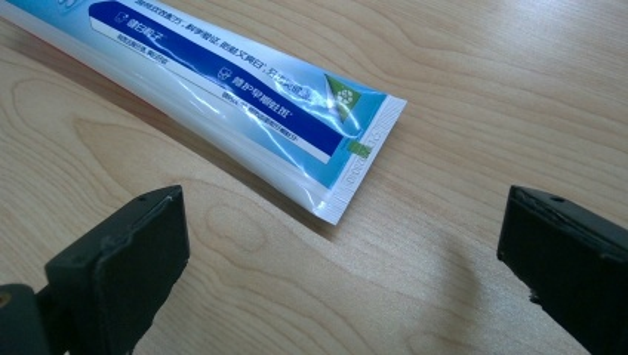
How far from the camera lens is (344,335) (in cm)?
10.2

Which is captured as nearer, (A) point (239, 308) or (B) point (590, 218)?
(B) point (590, 218)

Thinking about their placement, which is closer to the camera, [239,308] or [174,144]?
[239,308]

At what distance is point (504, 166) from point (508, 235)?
57 mm

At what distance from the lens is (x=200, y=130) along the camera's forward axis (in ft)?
0.396

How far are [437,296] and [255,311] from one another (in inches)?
2.38

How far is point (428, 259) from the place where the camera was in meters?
0.112

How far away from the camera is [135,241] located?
66 mm

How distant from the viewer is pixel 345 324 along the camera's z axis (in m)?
0.103

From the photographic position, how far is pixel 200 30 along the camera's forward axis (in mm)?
125

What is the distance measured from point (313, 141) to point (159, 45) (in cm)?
6.9

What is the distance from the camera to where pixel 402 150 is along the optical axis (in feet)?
0.430

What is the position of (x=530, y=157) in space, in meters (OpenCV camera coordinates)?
(0.088, -0.008, 0.129)

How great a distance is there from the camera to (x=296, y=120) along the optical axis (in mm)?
119

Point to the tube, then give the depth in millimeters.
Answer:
(245,95), 117 millimeters

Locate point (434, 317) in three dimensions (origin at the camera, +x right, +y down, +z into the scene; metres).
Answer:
(0.039, 0.045, 0.104)

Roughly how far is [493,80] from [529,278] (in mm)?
104
